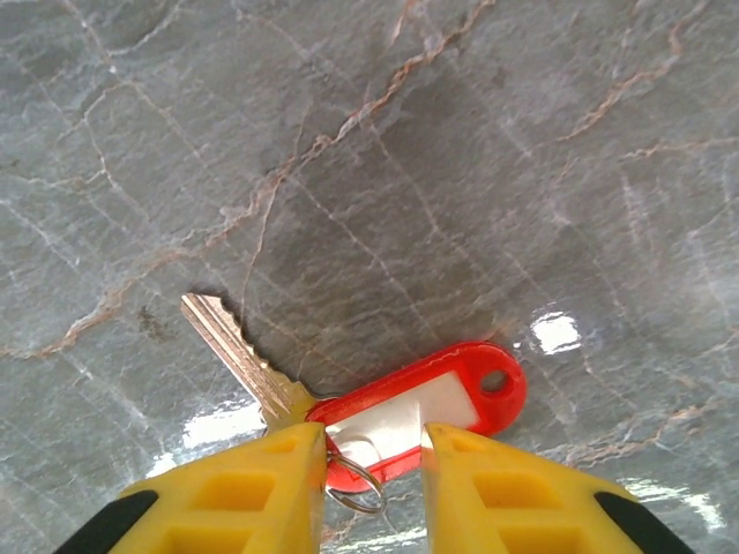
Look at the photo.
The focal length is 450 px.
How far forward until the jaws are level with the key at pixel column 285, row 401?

0.006 meters.

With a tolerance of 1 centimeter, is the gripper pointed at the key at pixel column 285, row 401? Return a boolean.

False

